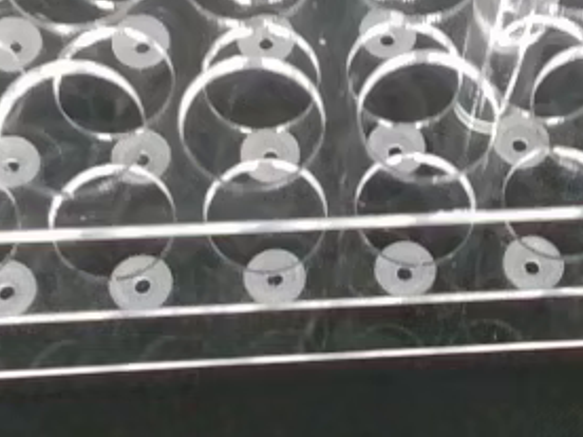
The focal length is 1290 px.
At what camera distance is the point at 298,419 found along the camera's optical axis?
0.756 ft

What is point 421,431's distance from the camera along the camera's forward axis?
9.01 inches

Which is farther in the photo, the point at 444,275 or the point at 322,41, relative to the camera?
the point at 444,275

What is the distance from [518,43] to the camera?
207 millimetres

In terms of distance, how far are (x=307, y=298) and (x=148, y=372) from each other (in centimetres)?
3.2

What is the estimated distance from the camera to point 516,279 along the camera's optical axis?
0.228 meters

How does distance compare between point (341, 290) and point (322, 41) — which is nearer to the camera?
point (322, 41)

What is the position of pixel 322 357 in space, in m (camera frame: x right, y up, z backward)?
(0.005, -0.025, -0.233)

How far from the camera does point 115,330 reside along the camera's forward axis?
0.773ft

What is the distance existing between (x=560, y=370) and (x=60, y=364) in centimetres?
9.0

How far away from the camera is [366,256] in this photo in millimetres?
231

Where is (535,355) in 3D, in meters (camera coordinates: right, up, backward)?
(0.045, -0.025, -0.233)

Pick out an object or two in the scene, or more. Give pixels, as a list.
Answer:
- clear rack (358, 131)

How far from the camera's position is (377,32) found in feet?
0.675

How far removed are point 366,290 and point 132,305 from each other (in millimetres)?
41

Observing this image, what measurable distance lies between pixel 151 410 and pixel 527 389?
0.222 ft

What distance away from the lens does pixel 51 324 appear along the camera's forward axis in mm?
235
